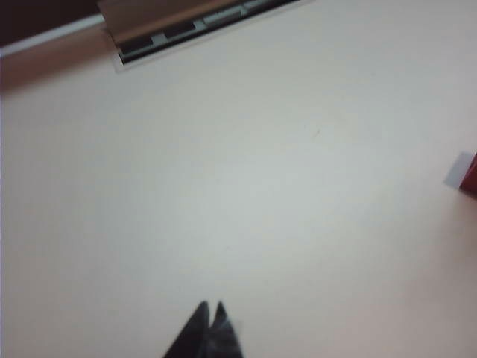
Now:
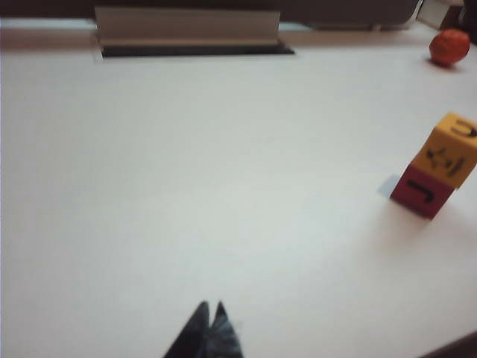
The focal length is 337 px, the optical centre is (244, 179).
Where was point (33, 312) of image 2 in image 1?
out of view
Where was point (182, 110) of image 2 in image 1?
[216, 116]
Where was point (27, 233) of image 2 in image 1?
[109, 303]
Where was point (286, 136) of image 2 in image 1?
[331, 125]
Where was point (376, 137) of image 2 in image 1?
[438, 100]
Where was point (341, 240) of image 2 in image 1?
[407, 258]
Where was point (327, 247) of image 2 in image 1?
[392, 270]
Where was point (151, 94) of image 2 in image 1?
[180, 101]
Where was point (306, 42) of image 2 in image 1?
out of view
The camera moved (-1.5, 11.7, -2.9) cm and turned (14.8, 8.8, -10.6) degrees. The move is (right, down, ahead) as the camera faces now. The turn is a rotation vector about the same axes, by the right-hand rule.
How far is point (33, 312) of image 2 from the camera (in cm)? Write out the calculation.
In image 1: out of view, so can't triangulate
Depth ≈ 24.1 cm
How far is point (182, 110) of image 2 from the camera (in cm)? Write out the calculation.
In image 1: (216, 116)
Lens distortion: small
Corrected for the turn = (216, 116) rotated by (-14.8, -8.8, 10.6) degrees = (168, 194)
Disparity in y = 194 − 110 = 84 px
Pixels from centre = 194 − 179 = 15 px
Depth = (focal length × move down − pixels from centre × move ahead) ÷ disparity = (337 × 11.7 − 15 × (-2.9)) ÷ 84 = (3942.9 − (-43.5)) ÷ 84 = 3986.4 ÷ 84 = 47.5 cm
